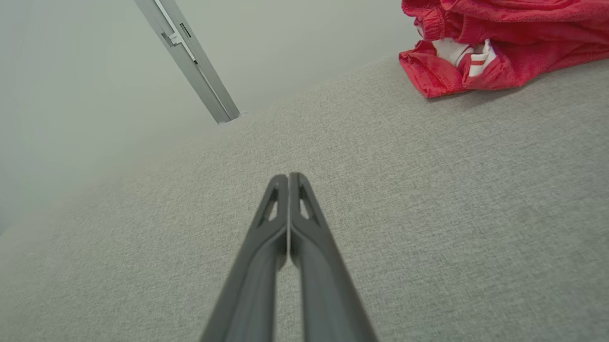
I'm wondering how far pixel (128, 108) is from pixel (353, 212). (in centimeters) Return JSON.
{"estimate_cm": 75.4}
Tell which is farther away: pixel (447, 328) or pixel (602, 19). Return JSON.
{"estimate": "pixel (602, 19)"}
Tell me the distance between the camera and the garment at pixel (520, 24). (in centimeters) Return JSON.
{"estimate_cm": 24.0}
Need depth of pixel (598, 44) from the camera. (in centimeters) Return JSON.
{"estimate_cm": 24.8}
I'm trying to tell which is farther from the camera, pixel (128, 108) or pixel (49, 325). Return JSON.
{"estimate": "pixel (128, 108)"}
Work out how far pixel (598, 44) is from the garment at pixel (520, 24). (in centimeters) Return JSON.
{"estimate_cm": 7.2}
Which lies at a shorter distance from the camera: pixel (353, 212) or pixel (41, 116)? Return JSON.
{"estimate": "pixel (353, 212)"}
